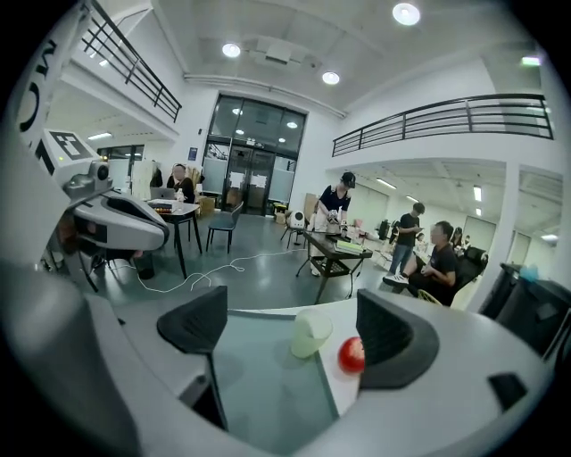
camera to the point at x=308, y=277 longer than camera to the point at x=393, y=259? Answer yes or no. Answer: no
Is the point at x=331, y=162 out past 10 metres from the camera? Answer yes or no. Answer: no
How far away from the viewer does the point at x=279, y=170 sit in m? Answer: It's roughly 5.22 metres from the lens.
Could you check which is nearer to the camera, the point at x=188, y=156 or the point at x=273, y=114? Answer: The point at x=188, y=156 is the nearer one.
What's the range from the camera to the point at x=271, y=271 in m? Answer: Its depth is about 1.86 metres.
